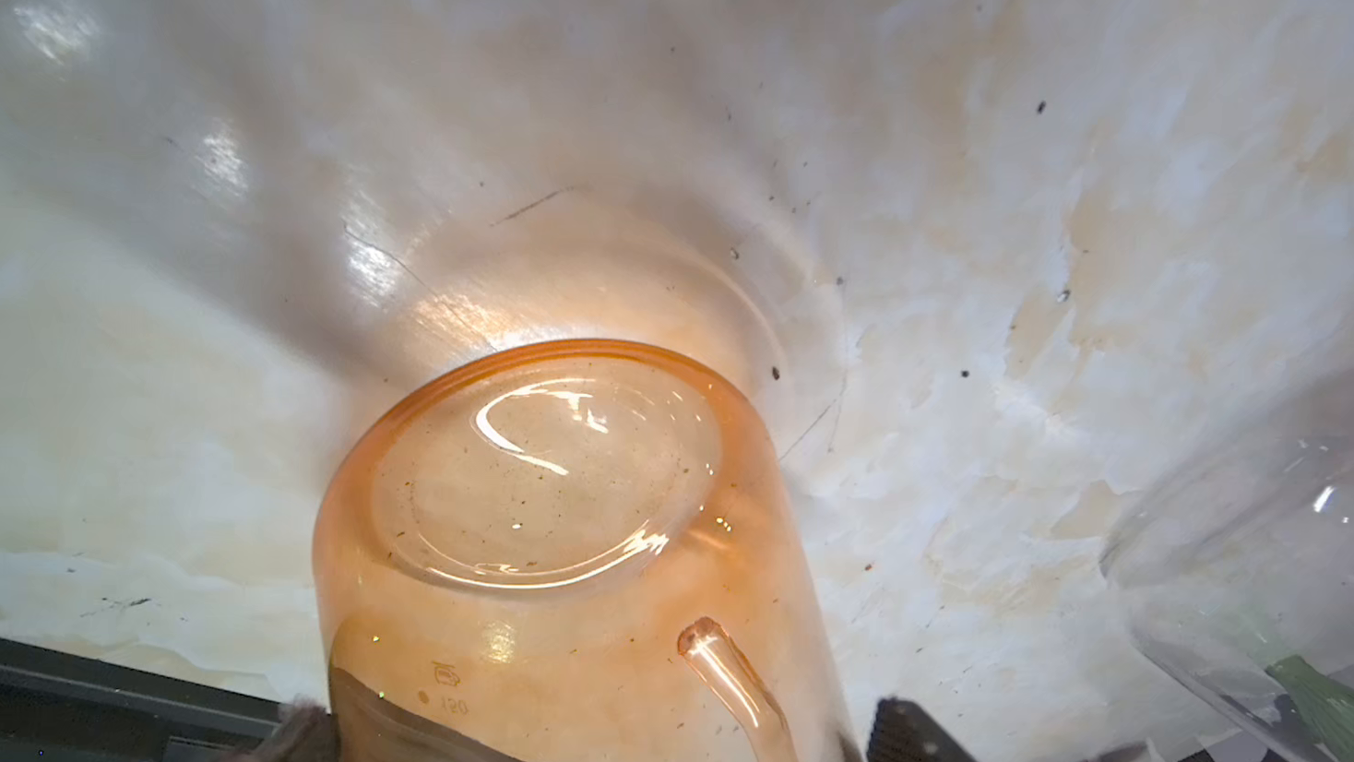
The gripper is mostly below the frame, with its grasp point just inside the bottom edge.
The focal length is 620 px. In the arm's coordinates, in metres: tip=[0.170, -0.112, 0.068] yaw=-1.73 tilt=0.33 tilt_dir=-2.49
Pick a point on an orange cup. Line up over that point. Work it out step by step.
Orange cup: pixel (545, 481)
Where the gripper would land: (530, 466)
Offset right in the picture ≈ 0.003 m
Offset up in the picture ≈ -0.005 m
Picture right, in the arm's axes = (cos(yaw), sin(yaw)) = (cos(-1.73), sin(-1.73)) = (-0.159, -0.987)
Picture up, in the arm's axes = (-sin(yaw), cos(yaw)) = (0.987, -0.159)
Move = offset right × picture right + offset up × picture up = 0.003 × (-0.159, -0.987) + (-0.005) × (0.987, -0.159) = (-0.005, -0.002) m
New position = tip + move = (0.170, -0.112) + (-0.005, -0.002) = (0.165, -0.114) m
Length of the move = √((-0.005)² + (-0.002)²) = 0.005 m
Lined up already (within 0.02 m)? 0.005 < 0.02, so yes
